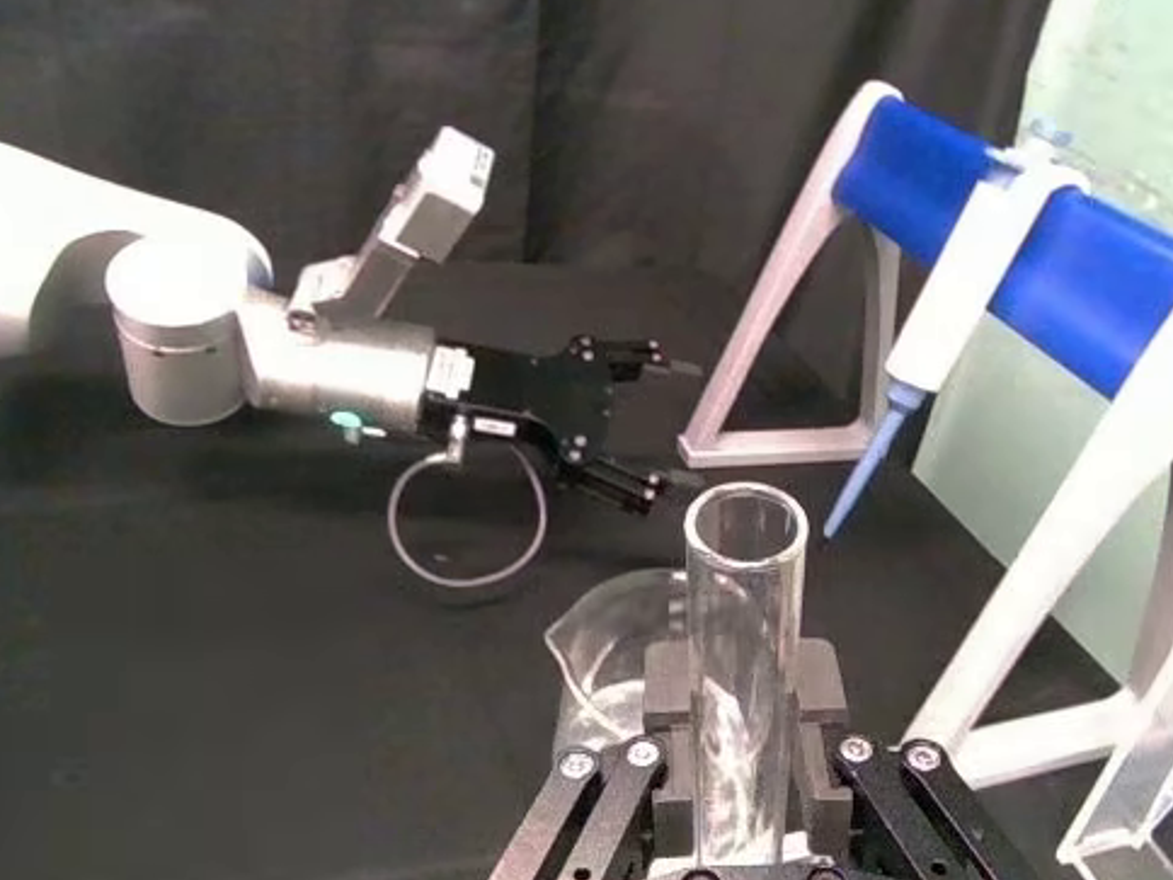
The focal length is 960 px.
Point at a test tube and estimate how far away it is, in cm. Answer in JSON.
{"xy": [747, 532], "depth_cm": 13.7}
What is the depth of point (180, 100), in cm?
77.0
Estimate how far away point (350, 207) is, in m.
0.860
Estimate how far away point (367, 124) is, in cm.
82.7
